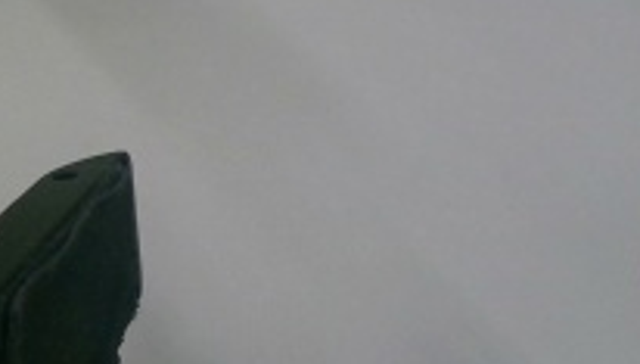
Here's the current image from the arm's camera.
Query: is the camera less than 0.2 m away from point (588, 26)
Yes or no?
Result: no
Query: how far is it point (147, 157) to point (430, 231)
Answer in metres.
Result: approx. 0.079 m
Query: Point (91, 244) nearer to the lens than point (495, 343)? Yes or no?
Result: yes
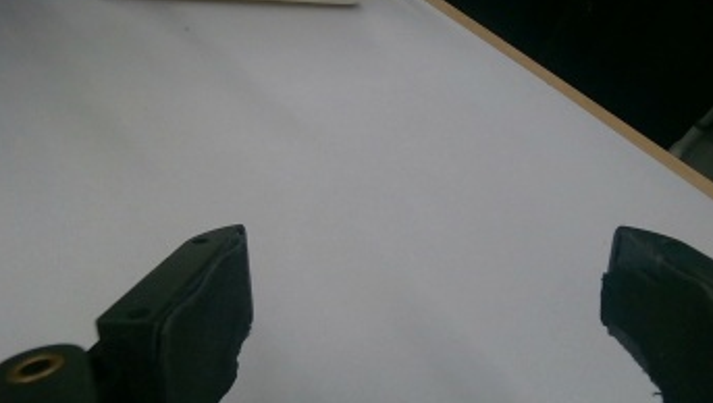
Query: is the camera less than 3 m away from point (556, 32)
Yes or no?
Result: yes
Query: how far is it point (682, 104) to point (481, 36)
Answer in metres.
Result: approx. 1.220 m
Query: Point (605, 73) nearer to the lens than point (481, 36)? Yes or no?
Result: no
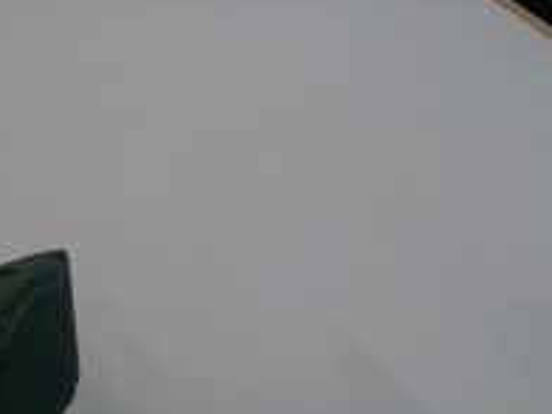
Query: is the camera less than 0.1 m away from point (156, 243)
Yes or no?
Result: no
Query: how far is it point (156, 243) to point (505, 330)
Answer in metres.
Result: approx. 0.117 m
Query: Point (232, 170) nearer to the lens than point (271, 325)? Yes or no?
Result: no
